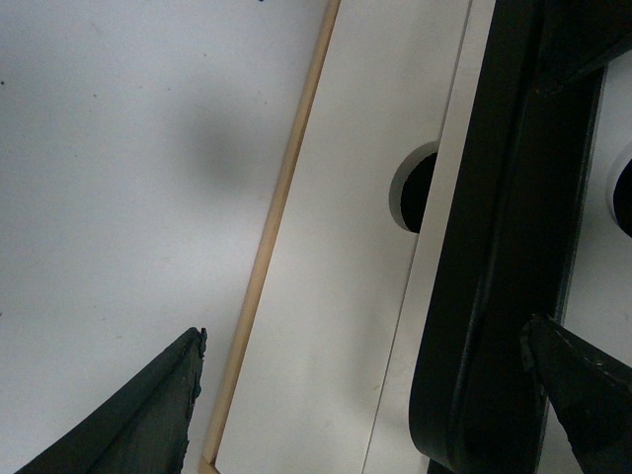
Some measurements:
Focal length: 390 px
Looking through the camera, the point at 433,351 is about 10 cm away.
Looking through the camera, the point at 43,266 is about 19 cm away.
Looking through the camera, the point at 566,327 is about 10 cm away.
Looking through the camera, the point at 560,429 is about 10 cm away.
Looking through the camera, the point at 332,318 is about 19 cm away.
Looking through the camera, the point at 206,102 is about 23 cm away.
